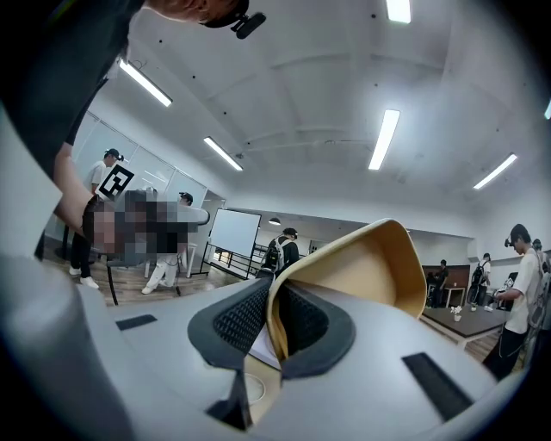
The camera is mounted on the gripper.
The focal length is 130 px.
Input: Would the surface at (232, 232) be farther from the viewpoint than the surface at (330, 177)? True or false?
Output: False
Input: Depth check: is the surface at (284, 190) in front of the surface at (339, 111) from the camera's point of view? True or false?
Output: False
Input: For my depth test, please say which of the surface at (251, 183) and the surface at (199, 123) is the farther object.
Output: The surface at (251, 183)
